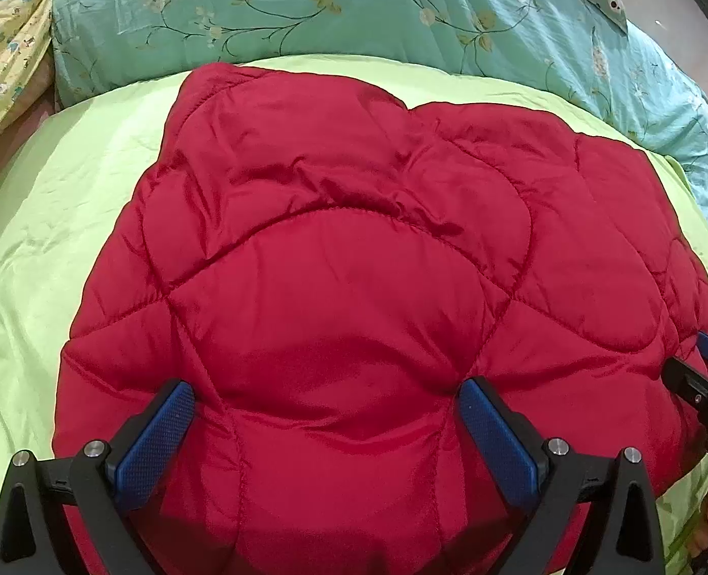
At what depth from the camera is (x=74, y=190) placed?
0.772 feet

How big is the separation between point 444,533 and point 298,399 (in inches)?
2.88

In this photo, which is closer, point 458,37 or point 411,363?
point 411,363

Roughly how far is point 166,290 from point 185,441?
2.16 inches

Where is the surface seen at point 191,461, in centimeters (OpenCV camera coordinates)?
(-5.5, 6.1, 8.6)

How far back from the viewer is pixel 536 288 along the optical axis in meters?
0.112

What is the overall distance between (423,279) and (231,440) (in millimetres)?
86

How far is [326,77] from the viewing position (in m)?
0.148

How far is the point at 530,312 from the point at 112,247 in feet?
0.574

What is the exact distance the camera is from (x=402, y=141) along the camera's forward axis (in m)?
0.138

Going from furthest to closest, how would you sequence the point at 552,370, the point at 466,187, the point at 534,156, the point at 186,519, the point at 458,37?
the point at 458,37 > the point at 534,156 > the point at 466,187 > the point at 552,370 > the point at 186,519

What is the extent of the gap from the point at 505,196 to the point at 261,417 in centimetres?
13.6

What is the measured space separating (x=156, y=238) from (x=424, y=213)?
10.4 centimetres

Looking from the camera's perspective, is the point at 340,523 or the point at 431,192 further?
the point at 431,192

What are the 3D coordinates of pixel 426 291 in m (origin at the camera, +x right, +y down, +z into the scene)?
(0.024, 0.001, 0.104)

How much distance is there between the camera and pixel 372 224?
4.34 inches

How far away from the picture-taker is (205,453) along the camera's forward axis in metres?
0.089

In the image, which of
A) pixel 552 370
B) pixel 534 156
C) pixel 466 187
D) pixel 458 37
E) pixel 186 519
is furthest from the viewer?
pixel 458 37

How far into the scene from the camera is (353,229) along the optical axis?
10.9 cm

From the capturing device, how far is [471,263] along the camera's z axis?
112 millimetres

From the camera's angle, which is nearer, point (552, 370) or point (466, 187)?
point (552, 370)

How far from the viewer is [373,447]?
9.6cm

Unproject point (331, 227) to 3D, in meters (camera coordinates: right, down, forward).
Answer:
(-0.008, -0.021, 0.108)
